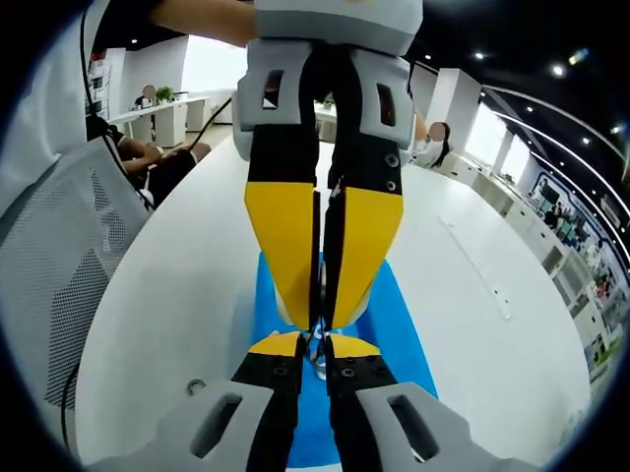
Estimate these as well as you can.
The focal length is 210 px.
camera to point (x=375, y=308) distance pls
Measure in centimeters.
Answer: Approximately 19.7 cm.
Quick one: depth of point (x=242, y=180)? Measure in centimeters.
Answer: The depth is 37.5 cm.
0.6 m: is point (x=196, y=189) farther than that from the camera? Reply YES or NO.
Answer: NO
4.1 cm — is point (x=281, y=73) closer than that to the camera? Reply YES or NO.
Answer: NO
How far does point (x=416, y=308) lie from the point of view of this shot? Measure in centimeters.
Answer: Roughly 22.4 cm from the viewpoint.
